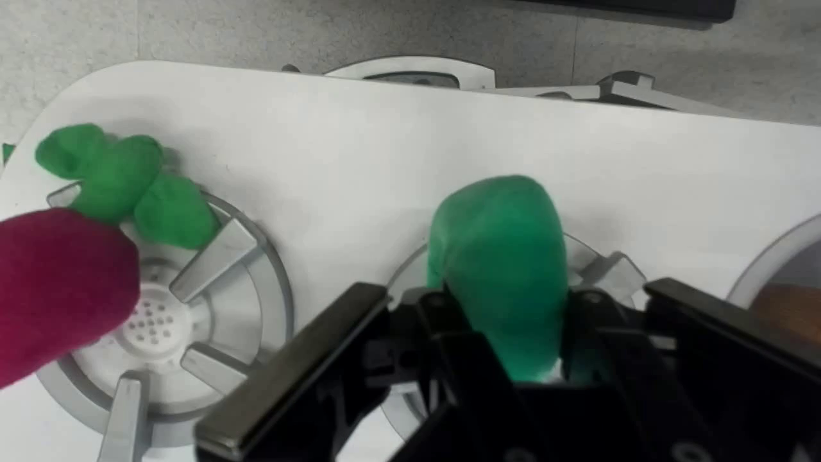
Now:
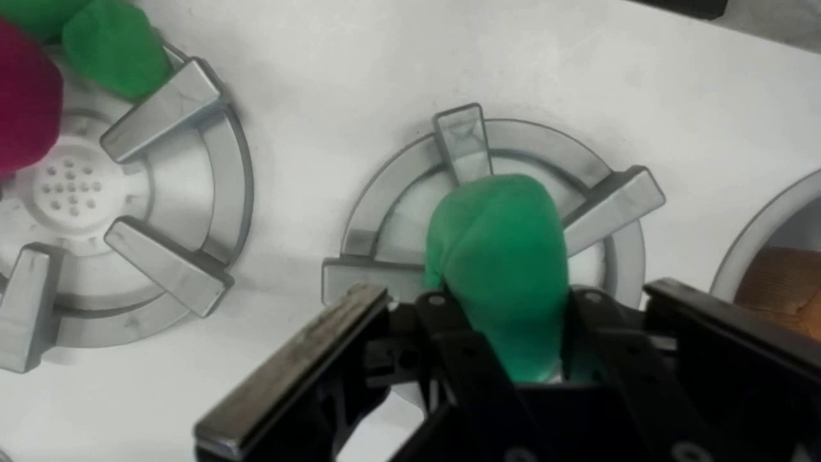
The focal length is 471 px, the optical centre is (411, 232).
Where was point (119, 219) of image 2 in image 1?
[190, 347]
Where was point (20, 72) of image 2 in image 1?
[110, 259]
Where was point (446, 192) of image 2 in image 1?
hidden
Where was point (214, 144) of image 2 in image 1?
[256, 273]
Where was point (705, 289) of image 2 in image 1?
hidden
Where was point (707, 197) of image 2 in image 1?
[694, 261]
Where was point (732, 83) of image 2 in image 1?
[704, 158]
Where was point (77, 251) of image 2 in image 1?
[160, 370]
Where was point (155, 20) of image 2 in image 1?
[200, 178]
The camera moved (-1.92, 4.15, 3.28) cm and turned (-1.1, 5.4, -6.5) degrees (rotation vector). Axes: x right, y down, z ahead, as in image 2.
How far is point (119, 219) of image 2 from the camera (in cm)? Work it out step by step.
Same point in image 1: (190, 347)
Lens distortion: small
Without the rotation = (190, 347) rotated by (1.1, -5.4, 6.5) degrees = (122, 314)
Disparity in y = 314 - 219 = 95 px
Pixels from centre = 314 - 232 = 82 px
Depth = (focal length · move down - pixels from centre · move ahead) / disparity = (471 · 4.15 - 82 · 3.28) / 95 = (1954.65 - 268.96) / 95 = 1685.69 / 95 = 17.7 cm
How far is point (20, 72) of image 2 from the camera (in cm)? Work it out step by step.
Same point in image 1: (110, 259)
Lens distortion: small
Without the rotation = (110, 259) rotated by (1.1, -5.4, 6.5) degrees = (43, 212)
Disparity in y = 212 - 72 = 140 px
Pixels from centre = 212 - 232 = -20 px
Depth = (focal length · move down - pixels from centre · move ahead) / disparity = (471 · 4.15 - (-20) · 3.28) / 140 = (1954.65 - (-65.6)) / 140 = 2020.25 / 140 = 14.4 cm
